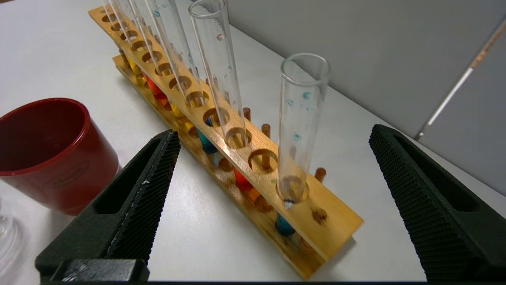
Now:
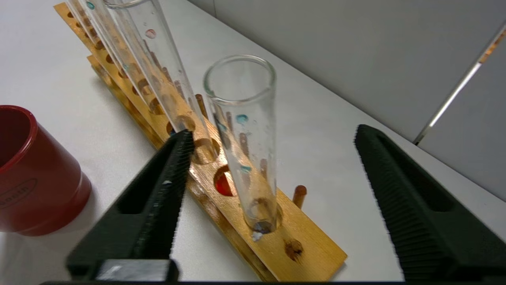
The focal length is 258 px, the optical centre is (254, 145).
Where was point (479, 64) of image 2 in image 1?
[471, 69]
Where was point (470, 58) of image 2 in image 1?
[463, 63]
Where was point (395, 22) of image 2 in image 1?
[398, 31]
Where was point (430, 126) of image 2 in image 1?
[429, 124]
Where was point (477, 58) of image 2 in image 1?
[469, 64]
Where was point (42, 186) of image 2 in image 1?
[92, 168]
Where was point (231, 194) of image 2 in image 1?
[263, 173]
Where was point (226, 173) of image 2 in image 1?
[258, 156]
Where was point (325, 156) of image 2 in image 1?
[335, 149]
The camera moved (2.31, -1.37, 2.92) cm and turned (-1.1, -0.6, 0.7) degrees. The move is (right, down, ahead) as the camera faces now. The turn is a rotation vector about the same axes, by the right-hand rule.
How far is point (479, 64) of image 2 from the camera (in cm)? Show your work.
Match in image 1: (471, 69)
Lens distortion: small
Corrected for the turn = (471, 69) rotated by (1.1, 0.6, -0.7) degrees = (476, 60)
Parallax in y = 60 - 64 = -4 px, too small to triangulate
Depth by eye ~ 20.0 cm
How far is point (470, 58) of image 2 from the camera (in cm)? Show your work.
Match in image 1: (463, 63)
Lens distortion: small
Corrected for the turn = (463, 63) rotated by (1.1, 0.6, -0.7) degrees = (468, 54)
Parallax in y = 54 - 58 = -4 px, too small to triangulate
Depth by eye ~ 20.2 cm
